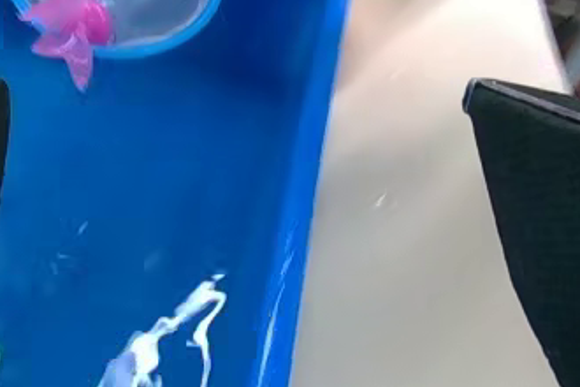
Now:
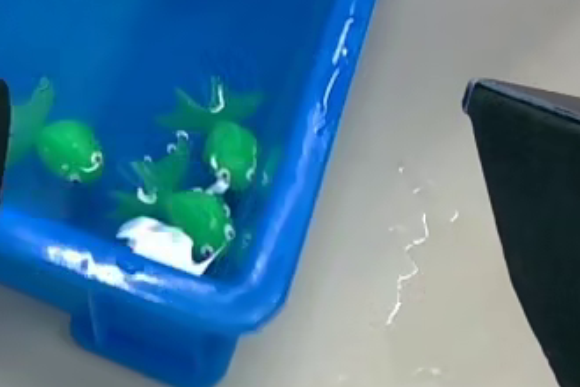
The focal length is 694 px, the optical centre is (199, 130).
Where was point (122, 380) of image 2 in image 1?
out of view
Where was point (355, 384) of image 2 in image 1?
out of view
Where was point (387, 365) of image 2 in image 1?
out of view
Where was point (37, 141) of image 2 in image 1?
out of view
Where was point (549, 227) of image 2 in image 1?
on the gripper
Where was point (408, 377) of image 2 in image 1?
out of view
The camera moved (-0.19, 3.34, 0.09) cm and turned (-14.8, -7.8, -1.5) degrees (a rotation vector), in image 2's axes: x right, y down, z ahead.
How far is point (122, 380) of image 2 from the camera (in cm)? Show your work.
In image 1: out of view, so can't triangulate
Estimated depth ~ 19.6 cm
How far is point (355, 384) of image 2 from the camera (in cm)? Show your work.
In image 1: out of view, so can't triangulate
Estimated depth ~ 20.7 cm
